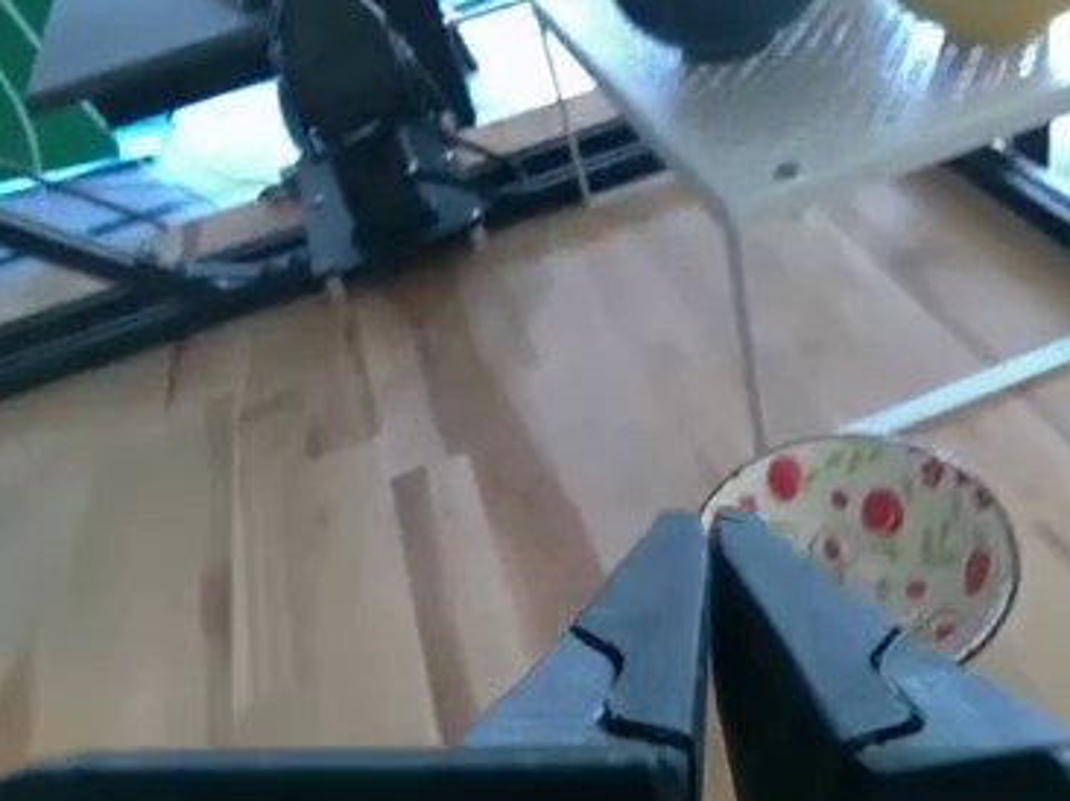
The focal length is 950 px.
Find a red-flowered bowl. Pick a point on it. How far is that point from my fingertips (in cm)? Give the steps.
Where the fingertips would meet: at (715, 546), depth ≈ 10.9 cm
Red-flowered bowl: at (881, 510), depth ≈ 40.1 cm
Ahead = object depth - fingertip depth = 40.1 - 10.9 = 29.2 cm
Right of the fingertips ≈ 9.9 cm
Down from the fingertips ≈ 3.4 cm
Distance = √(ahead² + right² + down²) = √(29.2² + 9.9² + 3.4²) = 31.0 cm
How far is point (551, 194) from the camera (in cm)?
70.5
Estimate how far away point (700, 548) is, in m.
0.092
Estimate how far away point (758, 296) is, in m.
0.579
